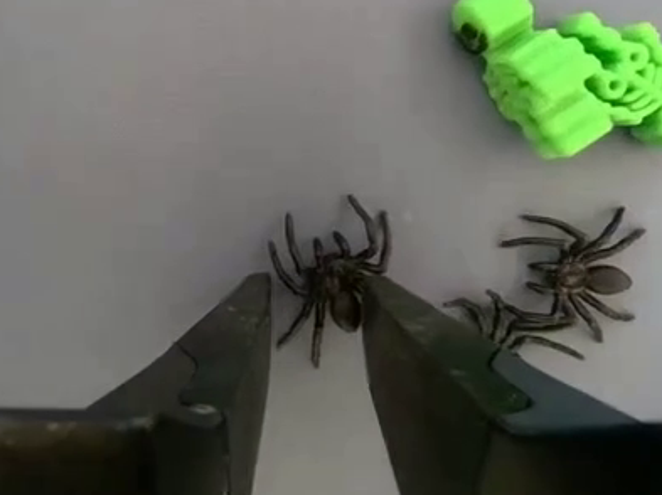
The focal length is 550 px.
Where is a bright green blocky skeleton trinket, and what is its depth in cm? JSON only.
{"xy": [580, 74], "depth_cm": 9.4}
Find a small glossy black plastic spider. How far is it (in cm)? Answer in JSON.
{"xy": [506, 327], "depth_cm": 11.1}
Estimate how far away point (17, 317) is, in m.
0.103
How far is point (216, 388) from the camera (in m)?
0.063
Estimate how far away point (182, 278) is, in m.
0.105
